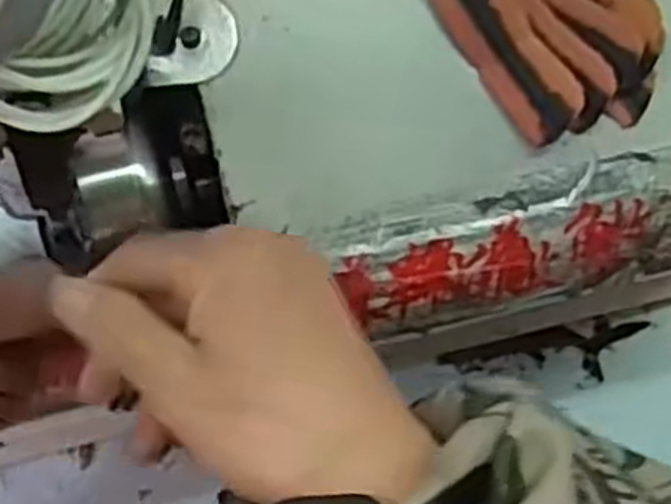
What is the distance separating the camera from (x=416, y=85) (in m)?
0.375

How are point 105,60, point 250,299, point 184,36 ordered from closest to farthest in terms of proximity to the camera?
point 105,60, point 250,299, point 184,36

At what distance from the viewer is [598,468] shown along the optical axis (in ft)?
1.006

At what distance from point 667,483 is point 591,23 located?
159 millimetres

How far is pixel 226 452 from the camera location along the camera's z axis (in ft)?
0.914

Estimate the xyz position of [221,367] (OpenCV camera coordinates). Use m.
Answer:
(-0.032, 0.032, 0.282)

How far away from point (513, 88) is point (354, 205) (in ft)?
0.228

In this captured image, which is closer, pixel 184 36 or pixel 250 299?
pixel 250 299

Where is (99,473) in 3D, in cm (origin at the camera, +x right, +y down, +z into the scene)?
(-11.5, 10.8, 48.3)

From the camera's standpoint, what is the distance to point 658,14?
38.9cm

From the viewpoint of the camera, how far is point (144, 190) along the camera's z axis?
361 mm

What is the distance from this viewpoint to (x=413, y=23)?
1.236 feet

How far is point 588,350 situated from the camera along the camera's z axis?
524 millimetres

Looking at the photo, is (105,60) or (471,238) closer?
(105,60)

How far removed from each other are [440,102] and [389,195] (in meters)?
0.038

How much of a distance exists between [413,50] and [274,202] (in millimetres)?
75

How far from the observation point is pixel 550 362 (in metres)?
0.523

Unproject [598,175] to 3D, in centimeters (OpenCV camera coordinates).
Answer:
(9.4, -2.7, 38.3)

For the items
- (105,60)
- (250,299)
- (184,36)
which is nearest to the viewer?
(105,60)

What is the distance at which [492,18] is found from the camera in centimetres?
37.5

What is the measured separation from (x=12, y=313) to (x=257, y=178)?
0.324ft

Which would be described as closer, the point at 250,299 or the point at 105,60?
the point at 105,60

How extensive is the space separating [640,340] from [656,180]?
16.5 cm
